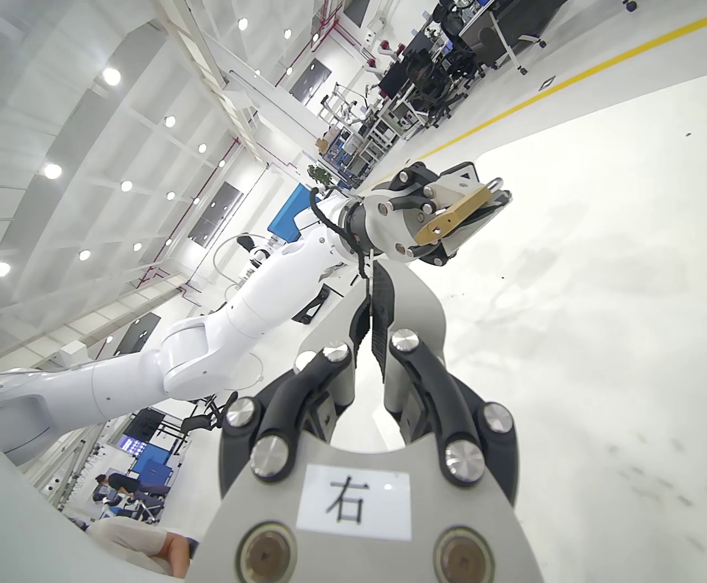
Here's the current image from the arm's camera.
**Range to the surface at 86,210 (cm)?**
Approximately 327.4 cm

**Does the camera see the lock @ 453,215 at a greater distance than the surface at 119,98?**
Nope

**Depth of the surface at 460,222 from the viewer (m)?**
Approximately 0.157 m

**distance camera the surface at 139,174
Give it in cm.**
Approximately 383.5 cm

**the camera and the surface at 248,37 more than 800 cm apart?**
Nope

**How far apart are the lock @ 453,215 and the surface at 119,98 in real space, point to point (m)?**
Approximately 4.346 m

